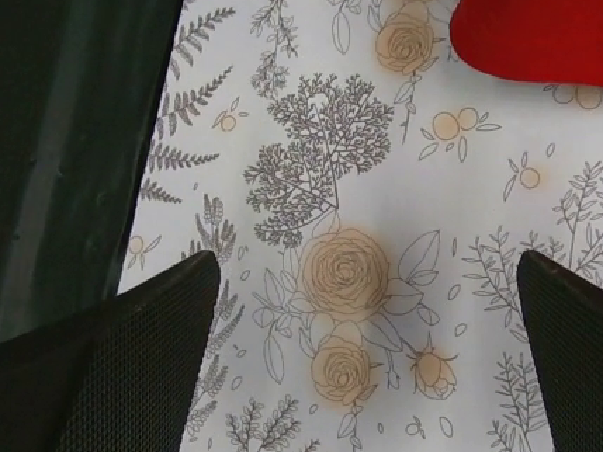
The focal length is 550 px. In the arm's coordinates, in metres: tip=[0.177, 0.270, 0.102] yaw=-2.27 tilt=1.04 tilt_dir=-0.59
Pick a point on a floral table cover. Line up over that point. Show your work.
Floral table cover: pixel (366, 183)
Where the gripper would land: (406, 270)
Gap right in the picture: about -0.017 m
Gap up in the picture: about 0.039 m
Picture right, in the arm's axes = (cos(yaw), sin(yaw)) = (cos(-2.27), sin(-2.27)) = (-0.644, -0.765)
Picture up, in the arm's axes = (-sin(yaw), cos(yaw)) = (0.765, -0.644)
Move = gap right * picture right + gap up * picture up = -0.017 * (-0.644, -0.765) + 0.039 * (0.765, -0.644) = (0.041, -0.012) m
Target = tip + move = (0.177, 0.270) + (0.041, -0.012) = (0.218, 0.258) m
Length of the move = sqrt(0.041^2 + (-0.012)^2) = 0.043 m
Lined up to begin with (within 0.02 m)? 0.043 >= 0.02, so no
